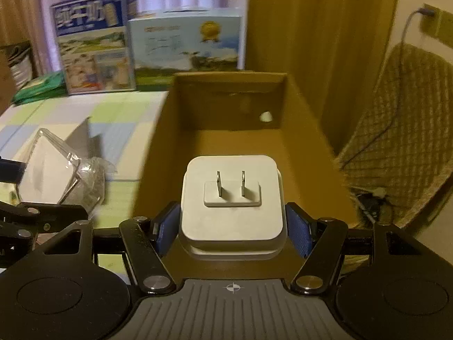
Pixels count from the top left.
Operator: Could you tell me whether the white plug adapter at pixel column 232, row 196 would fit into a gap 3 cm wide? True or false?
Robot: False.
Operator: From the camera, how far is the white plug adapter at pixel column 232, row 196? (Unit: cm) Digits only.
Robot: 13.1
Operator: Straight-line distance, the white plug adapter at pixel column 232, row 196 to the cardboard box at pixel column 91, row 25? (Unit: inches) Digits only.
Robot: 25.2
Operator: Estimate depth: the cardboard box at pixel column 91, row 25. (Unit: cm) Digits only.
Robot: 54.5
